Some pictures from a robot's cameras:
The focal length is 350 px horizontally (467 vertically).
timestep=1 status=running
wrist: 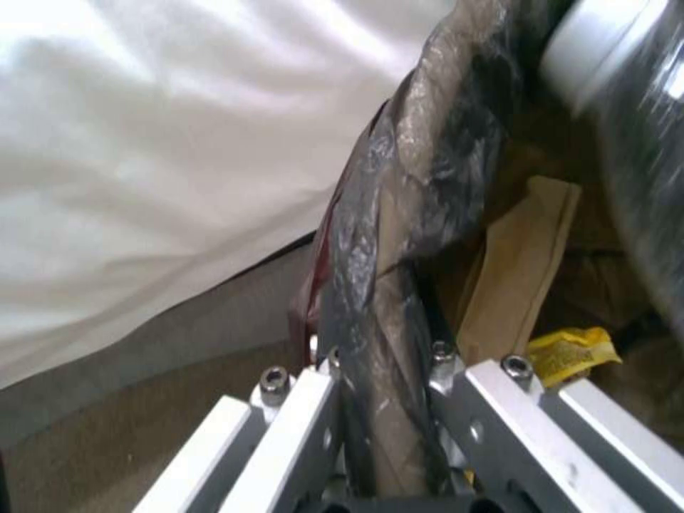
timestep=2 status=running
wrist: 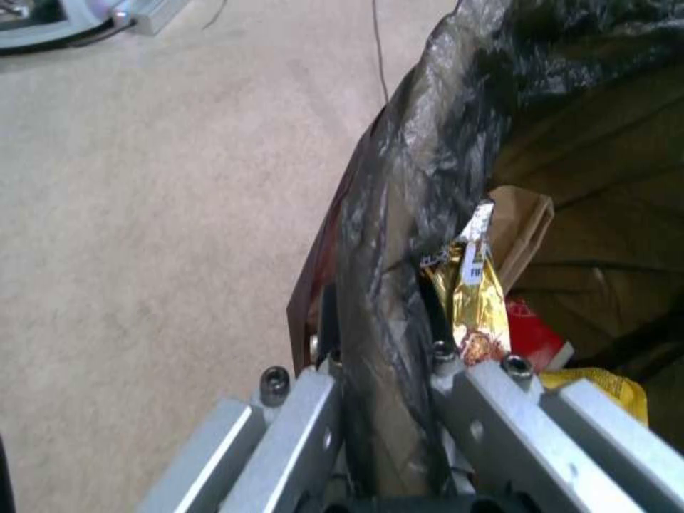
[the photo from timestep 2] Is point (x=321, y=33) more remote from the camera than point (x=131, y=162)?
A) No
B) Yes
B)
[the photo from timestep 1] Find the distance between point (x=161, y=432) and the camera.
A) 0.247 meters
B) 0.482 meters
B)
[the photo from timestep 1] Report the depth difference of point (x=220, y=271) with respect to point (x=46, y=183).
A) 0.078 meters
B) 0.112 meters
B)
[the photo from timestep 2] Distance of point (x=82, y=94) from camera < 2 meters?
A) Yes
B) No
A)
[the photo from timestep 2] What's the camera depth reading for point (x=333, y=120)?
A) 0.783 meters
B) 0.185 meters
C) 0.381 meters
A)
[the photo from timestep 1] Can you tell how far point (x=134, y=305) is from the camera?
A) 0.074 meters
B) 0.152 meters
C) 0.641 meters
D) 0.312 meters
D)
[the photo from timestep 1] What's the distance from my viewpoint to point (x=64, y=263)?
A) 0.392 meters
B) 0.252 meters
B)
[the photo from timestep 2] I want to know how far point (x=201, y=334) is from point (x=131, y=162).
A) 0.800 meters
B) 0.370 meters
B)
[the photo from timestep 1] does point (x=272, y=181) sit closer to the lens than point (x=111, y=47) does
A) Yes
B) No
B)
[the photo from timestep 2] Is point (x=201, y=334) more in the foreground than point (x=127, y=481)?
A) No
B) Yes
A)
